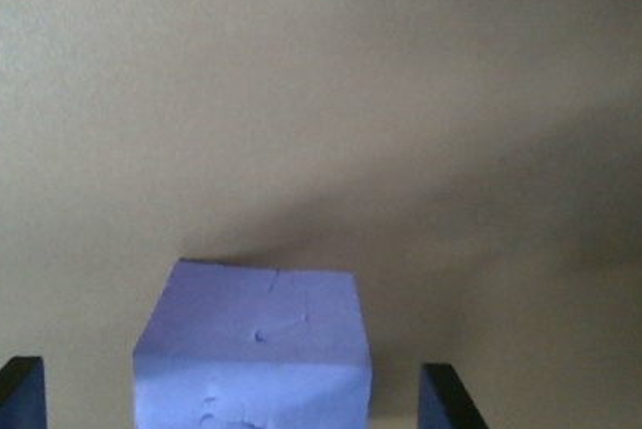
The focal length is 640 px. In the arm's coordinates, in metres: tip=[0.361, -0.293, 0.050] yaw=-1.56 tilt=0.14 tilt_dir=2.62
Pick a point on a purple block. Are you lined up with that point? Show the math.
Purple block: at (256, 410)
Spot straight below the gripper: (232, 394)
Error right in the image ≈ 0.006 m
Error up in the image ≈ -0.004 m
Image right, in the arm's axes = (cos(yaw), sin(yaw)) = (cos(-1.56), sin(-1.56)) = (0.011, -1.000)
Image up, in the arm's axes = (-sin(yaw), cos(yaw)) = (1.000, 0.011)
Move = error right · image right + error up · image up = 0.006 · (0.011, -1.000) + (-0.004) · (1.000, 0.011) = (-0.004, -0.006) m
New position = tip + move = (0.361, -0.293) + (-0.004, -0.006) = (0.357, -0.299) m
Distance to move = √((-0.004)² + (-0.006)²) = 0.007 m
Lined up (within 0.02 m)? 0.007 < 0.02, so yes
